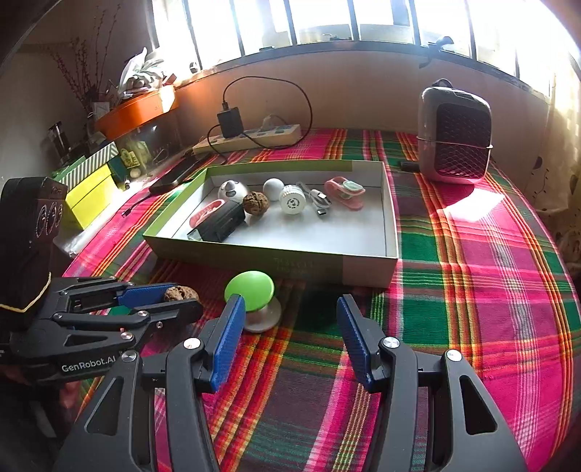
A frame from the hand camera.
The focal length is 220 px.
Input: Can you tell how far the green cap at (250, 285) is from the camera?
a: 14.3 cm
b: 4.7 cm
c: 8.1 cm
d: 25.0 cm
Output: a
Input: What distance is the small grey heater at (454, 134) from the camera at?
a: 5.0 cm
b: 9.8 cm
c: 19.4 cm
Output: c
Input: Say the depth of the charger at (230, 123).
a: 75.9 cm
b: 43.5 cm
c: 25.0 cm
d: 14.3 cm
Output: b
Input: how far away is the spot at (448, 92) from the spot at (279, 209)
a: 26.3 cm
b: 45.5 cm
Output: a
